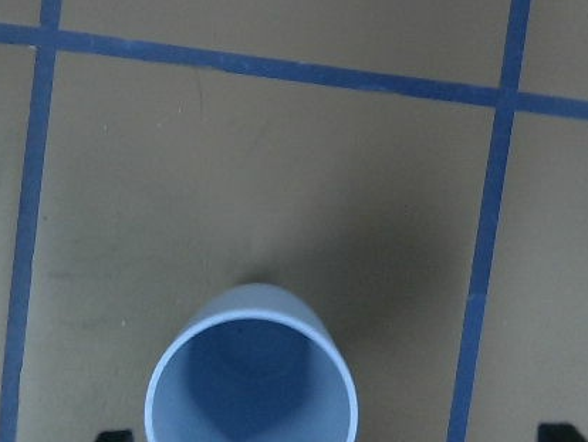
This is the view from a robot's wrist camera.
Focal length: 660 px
From pixel (19,22), how far is pixel (490,46) (centimetres)?
23.8 centimetres
I wonder if pixel (142,216) is further away from the camera than pixel (165,375).
yes
How far does pixel (490,46) lie from the point of view of this shot (centimetres)?
33.6 centimetres
From where this photo was taken, how far away is pixel (19,22) (centimetres)?
32.6 centimetres
What is the depth value of pixel (6,243) (centimetres)?
33.9 centimetres
